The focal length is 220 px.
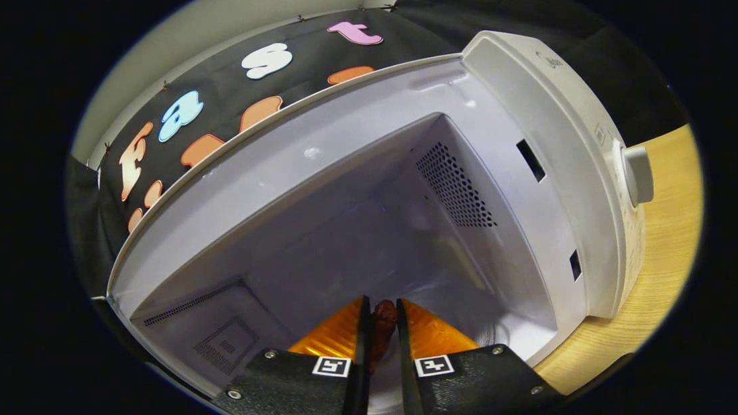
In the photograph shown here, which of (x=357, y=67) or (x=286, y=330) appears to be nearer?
(x=286, y=330)

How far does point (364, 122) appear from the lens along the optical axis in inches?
2.73

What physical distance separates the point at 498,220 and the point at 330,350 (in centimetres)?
10.3

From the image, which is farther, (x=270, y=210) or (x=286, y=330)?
(x=286, y=330)

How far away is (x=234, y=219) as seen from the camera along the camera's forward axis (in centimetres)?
6.3

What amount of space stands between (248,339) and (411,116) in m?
0.33

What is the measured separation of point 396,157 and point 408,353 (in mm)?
110

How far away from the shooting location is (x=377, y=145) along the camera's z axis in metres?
0.07

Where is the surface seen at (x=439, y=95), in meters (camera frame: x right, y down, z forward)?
(0.028, -0.052, 0.073)

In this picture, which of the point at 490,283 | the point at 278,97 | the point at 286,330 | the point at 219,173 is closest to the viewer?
the point at 219,173

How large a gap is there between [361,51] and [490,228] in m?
0.79

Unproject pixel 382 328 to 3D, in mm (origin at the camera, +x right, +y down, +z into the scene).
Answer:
(7, 80, 105)

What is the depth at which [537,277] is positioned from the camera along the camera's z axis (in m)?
0.08

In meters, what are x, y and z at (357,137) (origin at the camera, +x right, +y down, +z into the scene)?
(-0.004, -0.027, 0.069)

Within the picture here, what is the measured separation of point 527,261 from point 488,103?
3.42 inches

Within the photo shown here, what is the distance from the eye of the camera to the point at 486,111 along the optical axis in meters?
0.07

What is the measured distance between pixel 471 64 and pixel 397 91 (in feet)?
0.16

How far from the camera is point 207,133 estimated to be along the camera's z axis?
0.47 metres

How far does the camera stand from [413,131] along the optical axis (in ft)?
0.26

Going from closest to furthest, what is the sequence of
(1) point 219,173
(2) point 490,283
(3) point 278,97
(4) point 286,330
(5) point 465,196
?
(1) point 219,173
(5) point 465,196
(2) point 490,283
(4) point 286,330
(3) point 278,97

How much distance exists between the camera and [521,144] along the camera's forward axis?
7.6cm

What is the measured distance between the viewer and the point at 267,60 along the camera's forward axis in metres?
0.52
